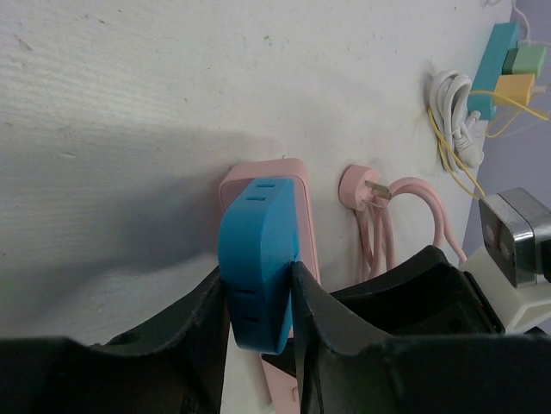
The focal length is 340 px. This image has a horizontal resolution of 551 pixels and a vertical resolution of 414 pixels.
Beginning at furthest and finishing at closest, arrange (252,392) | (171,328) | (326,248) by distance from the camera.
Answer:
(326,248) > (252,392) > (171,328)

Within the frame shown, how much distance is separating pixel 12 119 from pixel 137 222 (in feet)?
0.199

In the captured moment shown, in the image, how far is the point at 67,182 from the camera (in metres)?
0.130

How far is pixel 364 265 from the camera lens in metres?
0.340

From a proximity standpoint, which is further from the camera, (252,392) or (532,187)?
(532,187)

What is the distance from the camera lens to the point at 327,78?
238 mm

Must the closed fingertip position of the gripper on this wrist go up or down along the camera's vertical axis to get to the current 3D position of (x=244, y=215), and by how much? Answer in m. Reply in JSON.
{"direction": "up", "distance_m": 0.023}

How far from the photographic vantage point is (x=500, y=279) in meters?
0.189

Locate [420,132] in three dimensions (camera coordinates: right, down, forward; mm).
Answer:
(161, -89, 385)

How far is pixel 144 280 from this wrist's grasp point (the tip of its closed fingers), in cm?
6.1

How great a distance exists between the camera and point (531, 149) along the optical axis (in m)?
0.622

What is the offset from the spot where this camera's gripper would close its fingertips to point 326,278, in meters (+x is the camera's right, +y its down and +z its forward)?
(0.047, 0.034, 0.141)

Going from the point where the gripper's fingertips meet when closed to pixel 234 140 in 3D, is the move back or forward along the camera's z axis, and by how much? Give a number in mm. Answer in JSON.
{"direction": "forward", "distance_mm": 39}

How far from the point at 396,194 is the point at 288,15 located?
0.166 metres

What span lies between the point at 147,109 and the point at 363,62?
189 millimetres

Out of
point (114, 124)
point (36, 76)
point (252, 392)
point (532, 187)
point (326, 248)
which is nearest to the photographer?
point (36, 76)

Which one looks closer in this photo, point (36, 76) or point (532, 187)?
point (36, 76)

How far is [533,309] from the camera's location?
6.69 inches

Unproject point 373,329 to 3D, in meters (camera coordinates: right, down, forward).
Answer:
(0.021, 0.027, 0.075)

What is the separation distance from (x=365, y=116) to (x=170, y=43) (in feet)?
0.603

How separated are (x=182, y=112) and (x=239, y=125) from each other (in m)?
0.037

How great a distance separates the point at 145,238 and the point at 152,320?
0.082 m

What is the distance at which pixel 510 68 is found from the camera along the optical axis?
0.490 m

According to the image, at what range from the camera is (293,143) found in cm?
22.4

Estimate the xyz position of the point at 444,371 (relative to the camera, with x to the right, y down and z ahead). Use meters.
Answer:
(0.016, 0.015, 0.032)

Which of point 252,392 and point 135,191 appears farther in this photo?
point 252,392

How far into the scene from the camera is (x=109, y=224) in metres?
0.145
